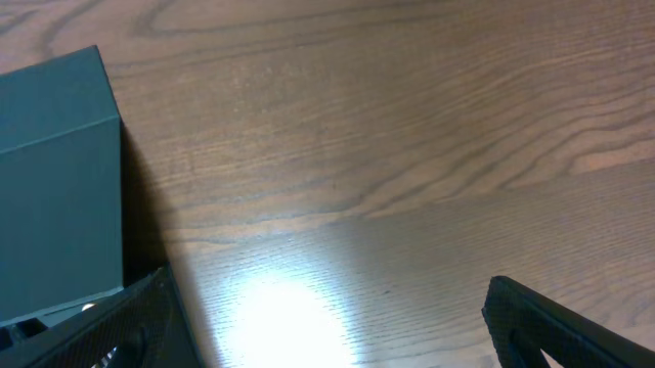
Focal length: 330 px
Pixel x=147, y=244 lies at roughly 0.363 meters from the camera.
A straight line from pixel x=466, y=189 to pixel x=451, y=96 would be 0.100 meters long.
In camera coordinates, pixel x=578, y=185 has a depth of 0.354 meters.
